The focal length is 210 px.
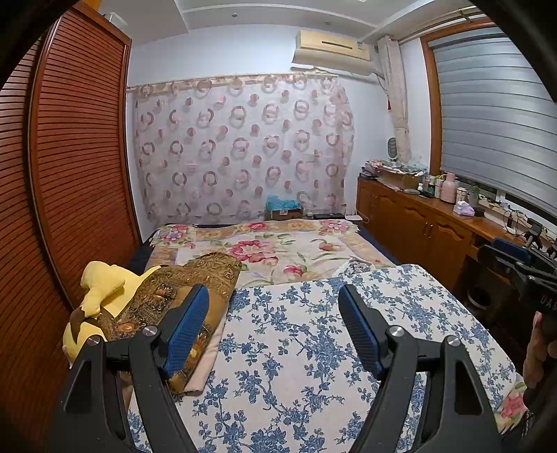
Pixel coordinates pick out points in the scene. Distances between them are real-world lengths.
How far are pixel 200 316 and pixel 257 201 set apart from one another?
2017 mm

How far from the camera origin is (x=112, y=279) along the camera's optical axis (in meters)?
0.483

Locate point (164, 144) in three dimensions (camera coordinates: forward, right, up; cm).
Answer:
(175.2, -103.6, 86.7)

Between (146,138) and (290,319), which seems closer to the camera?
(290,319)

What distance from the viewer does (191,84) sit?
5.126 ft

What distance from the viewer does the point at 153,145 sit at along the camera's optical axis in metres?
1.734

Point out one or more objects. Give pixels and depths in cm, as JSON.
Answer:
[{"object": "yellow plush toy", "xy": [101, 282], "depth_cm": 45.3}, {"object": "wooden sideboard", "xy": [418, 227], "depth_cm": 134.7}, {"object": "brown-gold patterned bolster", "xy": [167, 296], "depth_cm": 34.4}, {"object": "flowered bedspread", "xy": [279, 247], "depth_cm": 118.7}]

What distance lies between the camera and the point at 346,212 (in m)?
2.266

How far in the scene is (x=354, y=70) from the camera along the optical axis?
63.11 inches

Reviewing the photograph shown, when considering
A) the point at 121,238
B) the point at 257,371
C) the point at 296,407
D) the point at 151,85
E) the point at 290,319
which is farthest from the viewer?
the point at 151,85

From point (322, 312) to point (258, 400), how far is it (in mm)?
205

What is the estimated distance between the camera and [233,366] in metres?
0.273

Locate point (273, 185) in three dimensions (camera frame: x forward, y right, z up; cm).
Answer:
(204.9, 1.0, 48.0)

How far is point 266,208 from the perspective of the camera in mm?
2064

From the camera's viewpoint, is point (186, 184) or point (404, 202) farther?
point (186, 184)

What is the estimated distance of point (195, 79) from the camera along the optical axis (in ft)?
5.068

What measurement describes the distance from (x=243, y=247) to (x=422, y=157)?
1802 millimetres

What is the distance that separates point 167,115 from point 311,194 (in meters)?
1.640
